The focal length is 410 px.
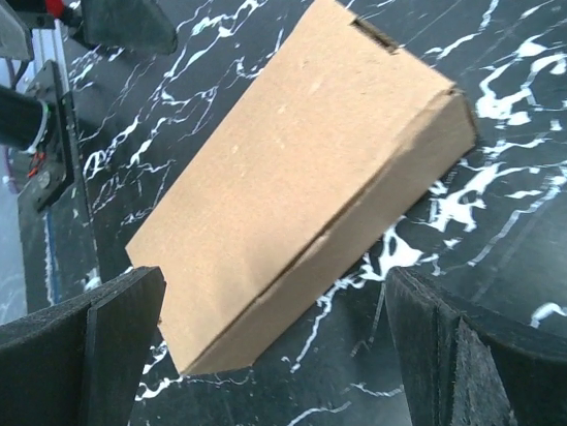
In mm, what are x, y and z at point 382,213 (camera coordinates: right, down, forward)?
(46, 0, 188)

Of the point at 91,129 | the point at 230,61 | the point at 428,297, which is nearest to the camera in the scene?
the point at 428,297

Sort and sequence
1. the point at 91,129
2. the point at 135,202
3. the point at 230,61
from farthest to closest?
1. the point at 91,129
2. the point at 135,202
3. the point at 230,61

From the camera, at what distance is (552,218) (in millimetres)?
166

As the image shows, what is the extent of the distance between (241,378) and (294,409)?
4.1 cm

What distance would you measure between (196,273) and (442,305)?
0.14 metres

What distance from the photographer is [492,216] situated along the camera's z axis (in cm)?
18.0

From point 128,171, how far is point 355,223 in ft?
0.83

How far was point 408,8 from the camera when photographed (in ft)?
0.76

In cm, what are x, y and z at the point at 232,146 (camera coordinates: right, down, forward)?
(-2.6, -3.4, 21.1)

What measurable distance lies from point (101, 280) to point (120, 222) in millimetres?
53

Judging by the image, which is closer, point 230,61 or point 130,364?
point 130,364

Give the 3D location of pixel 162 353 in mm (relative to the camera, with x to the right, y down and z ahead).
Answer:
(-86, 99, 286)

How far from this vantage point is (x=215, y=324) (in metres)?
0.19

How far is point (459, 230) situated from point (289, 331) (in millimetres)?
107

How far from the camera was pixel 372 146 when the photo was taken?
6.48 inches

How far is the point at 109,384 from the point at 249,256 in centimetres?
9.3

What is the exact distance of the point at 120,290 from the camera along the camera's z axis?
4.50 inches

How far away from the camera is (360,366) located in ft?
0.65

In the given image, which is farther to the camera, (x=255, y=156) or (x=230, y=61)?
(x=230, y=61)

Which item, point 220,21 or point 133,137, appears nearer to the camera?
point 220,21

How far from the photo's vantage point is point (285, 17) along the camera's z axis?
0.29m

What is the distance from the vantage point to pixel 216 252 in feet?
0.66
